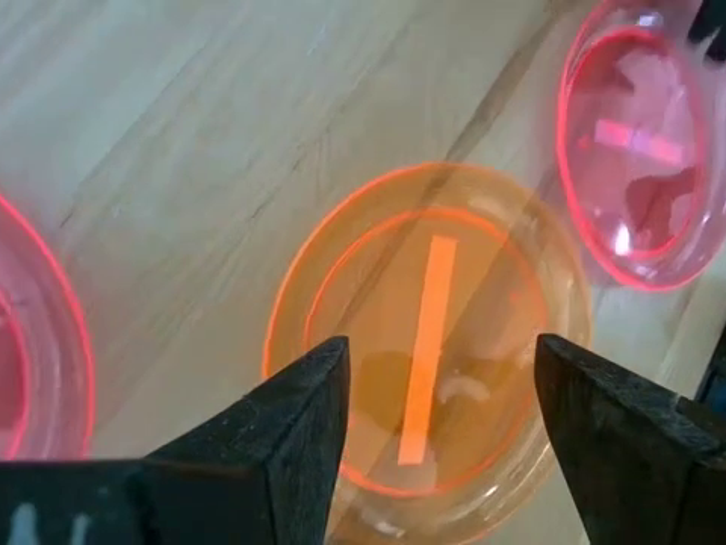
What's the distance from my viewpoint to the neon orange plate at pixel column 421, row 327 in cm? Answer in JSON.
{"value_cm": 20.1}
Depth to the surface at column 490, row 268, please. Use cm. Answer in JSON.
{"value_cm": 21.4}
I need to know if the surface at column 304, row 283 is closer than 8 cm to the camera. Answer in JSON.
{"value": false}
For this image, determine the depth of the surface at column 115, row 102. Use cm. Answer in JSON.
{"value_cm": 15.3}
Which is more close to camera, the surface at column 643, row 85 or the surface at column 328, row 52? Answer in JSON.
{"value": "surface at column 328, row 52"}
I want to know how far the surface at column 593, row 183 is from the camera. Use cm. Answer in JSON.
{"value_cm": 23.9}
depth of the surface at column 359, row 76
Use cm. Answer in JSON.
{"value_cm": 18.5}
